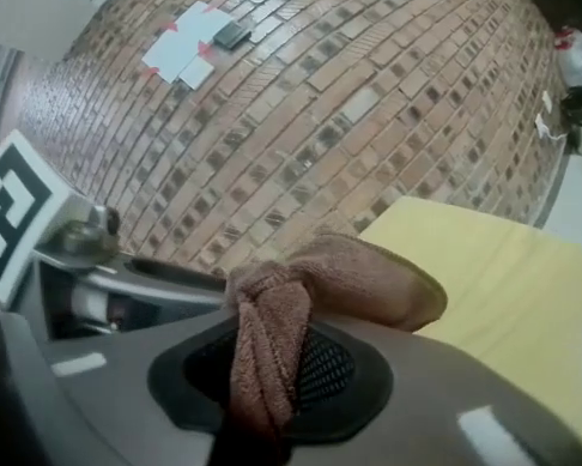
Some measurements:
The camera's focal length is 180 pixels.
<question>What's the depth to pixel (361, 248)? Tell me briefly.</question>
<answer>Depth: 112 millimeters.</answer>
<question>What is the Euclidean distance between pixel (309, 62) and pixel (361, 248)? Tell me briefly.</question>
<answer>About 532 millimeters, straight-line.</answer>
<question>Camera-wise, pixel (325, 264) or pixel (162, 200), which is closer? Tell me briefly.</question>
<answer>I'd say pixel (325, 264).</answer>
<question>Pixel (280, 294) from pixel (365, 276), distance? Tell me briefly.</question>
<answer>Around 52 millimeters.</answer>
